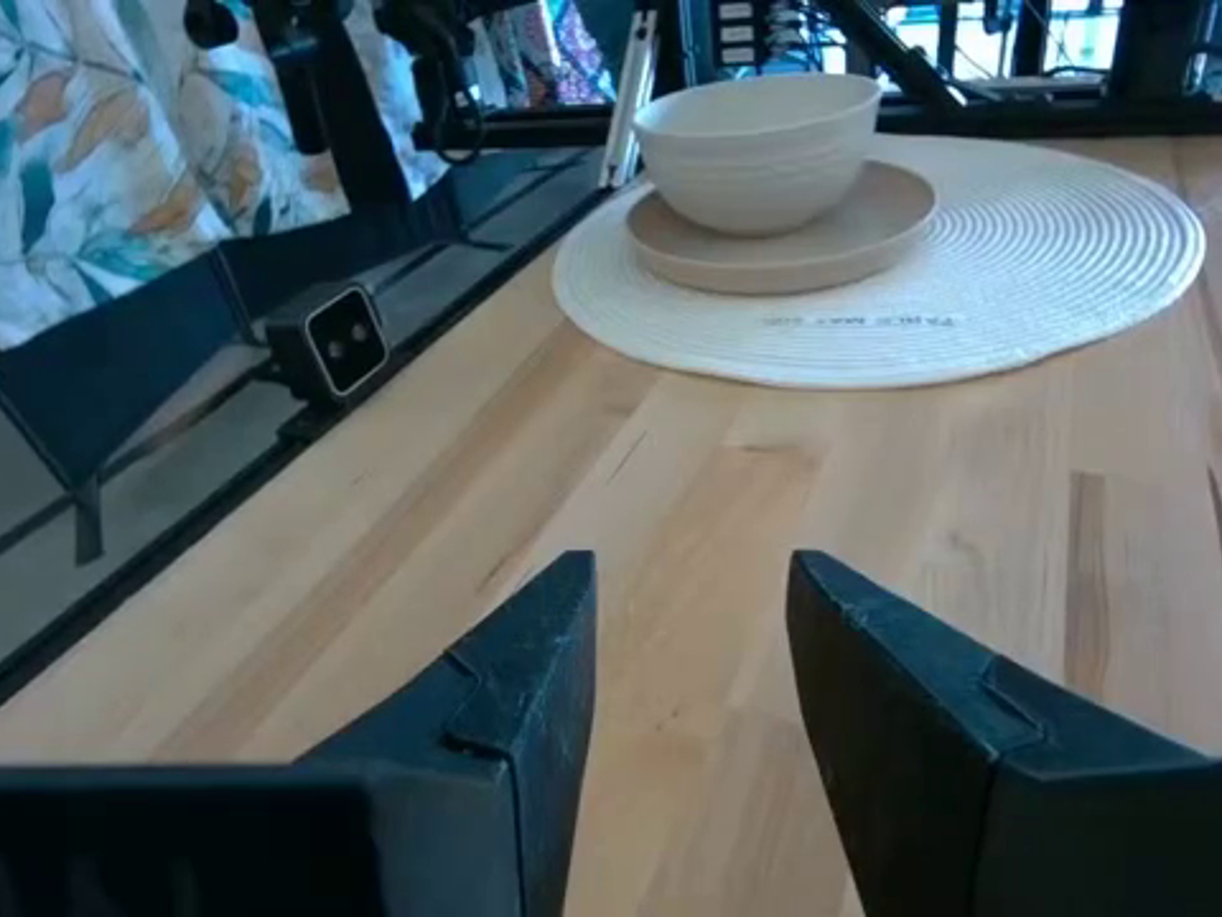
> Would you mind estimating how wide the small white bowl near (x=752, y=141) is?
about 4.7in
